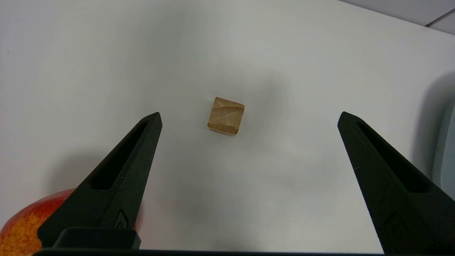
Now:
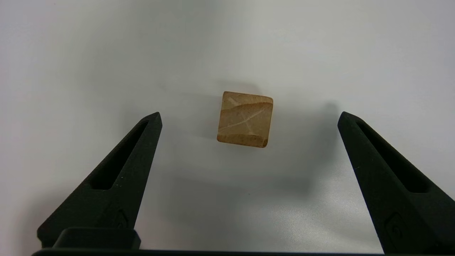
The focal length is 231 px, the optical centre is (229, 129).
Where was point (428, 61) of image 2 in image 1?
[344, 99]
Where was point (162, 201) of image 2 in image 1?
[161, 167]
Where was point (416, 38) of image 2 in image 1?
[338, 84]
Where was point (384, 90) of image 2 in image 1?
[316, 113]
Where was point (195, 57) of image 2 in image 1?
[199, 74]
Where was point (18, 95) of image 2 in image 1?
[66, 79]
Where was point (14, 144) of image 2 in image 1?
[56, 114]
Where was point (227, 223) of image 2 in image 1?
[204, 188]
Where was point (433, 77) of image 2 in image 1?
[346, 110]
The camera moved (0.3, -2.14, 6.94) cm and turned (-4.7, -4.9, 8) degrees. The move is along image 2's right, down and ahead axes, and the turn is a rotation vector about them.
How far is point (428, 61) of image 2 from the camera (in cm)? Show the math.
Same point in image 1: (344, 99)
Lens distortion: small
With the camera's turn undone = (344, 99) rotated by (4.7, 4.9, -8) degrees = (365, 59)
Parallax in x = 365 - 428 = -63 px
Pixels from centre = 365 - 229 = 136 px
Depth = (focal length * move right - pixels from centre * move ahead) / parallax = (231 * 0.3 - 136 * 6.94) / (-63) = (69.3 - 943.84) / (-63) = -874.54 / (-63) = 13.9 cm
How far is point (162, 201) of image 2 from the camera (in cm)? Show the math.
Same point in image 1: (161, 167)
Lens distortion: small
With the camera's turn undone = (161, 167) rotated by (4.7, 4.9, -8) degrees = (187, 155)
Parallax in y = 155 - 201 = -46 px
Pixels from centre = 155 - 129 = 26 px
Depth = (focal length * move down - pixels from centre * move ahead) / parallax = (231 * (-2.14) - 26 * 6.94) / (-46) = (-494.34 - 180.44) / (-46) = -674.78 / (-46) = 14.7 cm
